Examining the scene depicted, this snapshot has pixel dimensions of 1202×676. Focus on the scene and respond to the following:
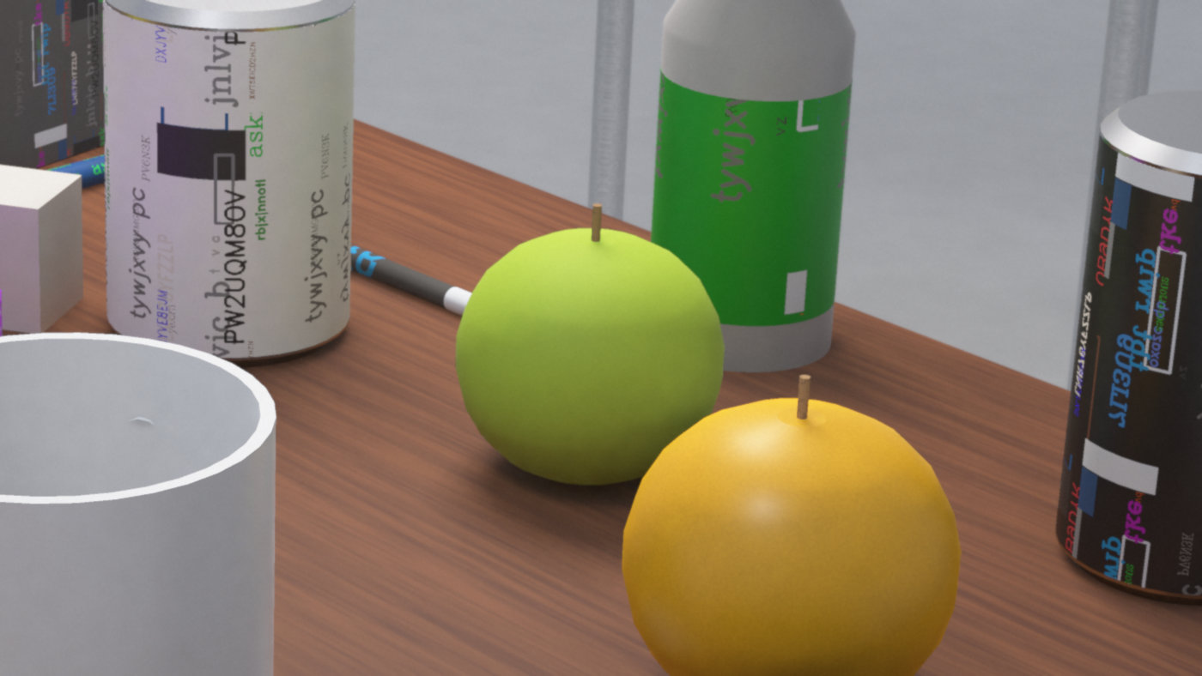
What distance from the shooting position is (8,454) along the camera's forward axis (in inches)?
25.86

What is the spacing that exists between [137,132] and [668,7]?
273.5 centimetres

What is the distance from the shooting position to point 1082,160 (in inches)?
123.60

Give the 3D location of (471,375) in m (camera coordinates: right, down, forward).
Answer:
(-0.035, 0.010, 0.835)

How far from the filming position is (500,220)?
41.56 inches

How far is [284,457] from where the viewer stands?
34.00 inches

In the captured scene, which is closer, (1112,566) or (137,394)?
(137,394)

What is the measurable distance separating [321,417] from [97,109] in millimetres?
254

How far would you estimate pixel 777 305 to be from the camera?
932mm

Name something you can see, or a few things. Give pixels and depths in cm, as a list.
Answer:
- mug (137, 547): 58.4 cm

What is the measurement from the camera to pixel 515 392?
32.42 inches

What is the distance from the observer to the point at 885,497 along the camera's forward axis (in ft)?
2.305

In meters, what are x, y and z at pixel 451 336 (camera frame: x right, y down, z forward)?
(-0.046, 0.000, 0.954)

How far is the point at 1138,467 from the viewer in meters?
0.791

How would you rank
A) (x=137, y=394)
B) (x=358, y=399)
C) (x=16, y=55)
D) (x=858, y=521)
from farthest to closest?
(x=16, y=55), (x=358, y=399), (x=858, y=521), (x=137, y=394)

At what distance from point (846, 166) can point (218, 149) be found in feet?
7.298

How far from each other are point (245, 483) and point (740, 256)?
0.347m

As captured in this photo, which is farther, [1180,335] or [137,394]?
[1180,335]
